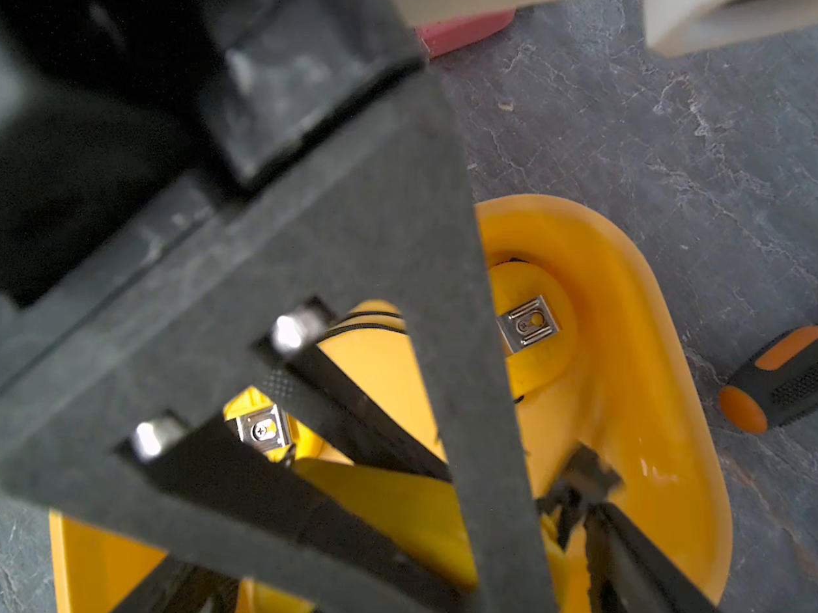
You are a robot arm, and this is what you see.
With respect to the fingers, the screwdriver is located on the right.
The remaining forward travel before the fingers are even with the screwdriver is 4 inches.
